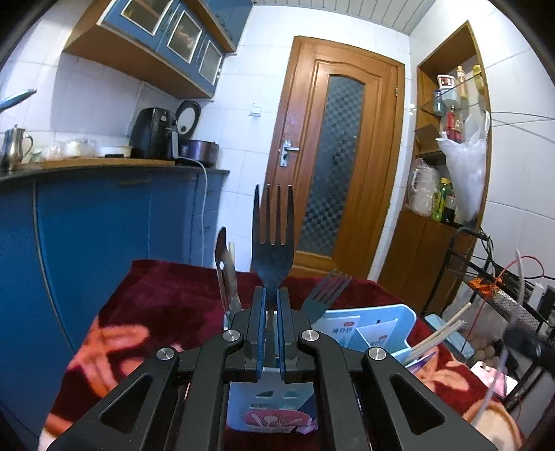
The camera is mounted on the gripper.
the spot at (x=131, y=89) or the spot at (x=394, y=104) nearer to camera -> The spot at (x=131, y=89).
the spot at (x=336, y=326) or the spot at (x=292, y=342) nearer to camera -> The spot at (x=292, y=342).
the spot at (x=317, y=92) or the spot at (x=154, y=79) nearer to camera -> The spot at (x=154, y=79).
